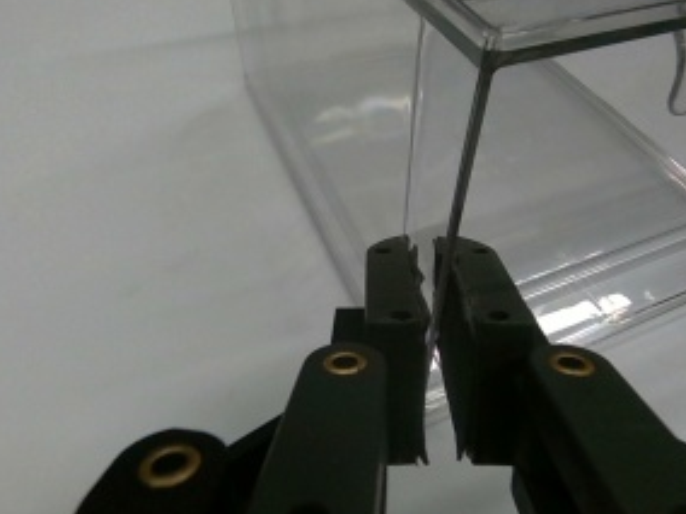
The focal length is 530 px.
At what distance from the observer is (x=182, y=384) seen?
16.3 centimetres

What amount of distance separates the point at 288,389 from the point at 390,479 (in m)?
0.040

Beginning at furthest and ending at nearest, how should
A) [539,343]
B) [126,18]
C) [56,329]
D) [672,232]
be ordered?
[126,18] > [672,232] > [56,329] > [539,343]

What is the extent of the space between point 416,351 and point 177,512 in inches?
1.55

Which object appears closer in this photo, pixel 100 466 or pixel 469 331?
pixel 469 331

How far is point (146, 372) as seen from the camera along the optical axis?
16.5 cm

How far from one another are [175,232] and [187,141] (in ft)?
0.182

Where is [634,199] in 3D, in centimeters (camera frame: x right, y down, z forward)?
(12.0, -2.4, 20.8)

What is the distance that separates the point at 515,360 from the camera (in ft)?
0.245

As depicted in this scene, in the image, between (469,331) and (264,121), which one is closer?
(469,331)

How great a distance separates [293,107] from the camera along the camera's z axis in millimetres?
209

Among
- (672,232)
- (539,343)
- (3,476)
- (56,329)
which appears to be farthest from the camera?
(672,232)

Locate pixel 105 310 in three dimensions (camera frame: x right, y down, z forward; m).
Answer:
(-0.079, 0.018, 0.180)

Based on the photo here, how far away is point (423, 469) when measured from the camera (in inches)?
5.67

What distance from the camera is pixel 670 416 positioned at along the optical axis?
150mm

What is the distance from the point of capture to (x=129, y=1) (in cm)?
32.6

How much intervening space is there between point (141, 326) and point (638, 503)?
0.160 m

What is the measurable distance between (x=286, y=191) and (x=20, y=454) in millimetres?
124

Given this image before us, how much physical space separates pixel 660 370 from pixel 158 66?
0.266m

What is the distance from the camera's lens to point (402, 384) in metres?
0.078

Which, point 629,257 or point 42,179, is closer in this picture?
point 629,257

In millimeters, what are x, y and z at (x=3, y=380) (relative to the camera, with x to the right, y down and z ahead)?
(-103, 37, 165)

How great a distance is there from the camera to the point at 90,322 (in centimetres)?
17.8
